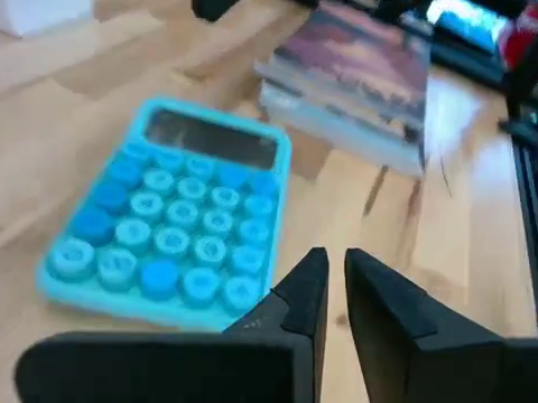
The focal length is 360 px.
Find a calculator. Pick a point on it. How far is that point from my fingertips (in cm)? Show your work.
Where the fingertips would meet: pixel (328, 269), depth ≈ 11.0 cm
Calculator: pixel (160, 258), depth ≈ 18.0 cm
Forward = object depth - fingertip depth = 18.0 - 11.0 = 7.0 cm
Right of the fingertips ≈ -7.7 cm
Down from the fingertips ≈ 0.7 cm
Total distance = √(forward² + right² + down²) = √(7.0² + (-7.7)² + 0.7²) = 10.4 cm
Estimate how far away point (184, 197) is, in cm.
20.5
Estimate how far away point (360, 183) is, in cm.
31.4
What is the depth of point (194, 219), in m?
0.197
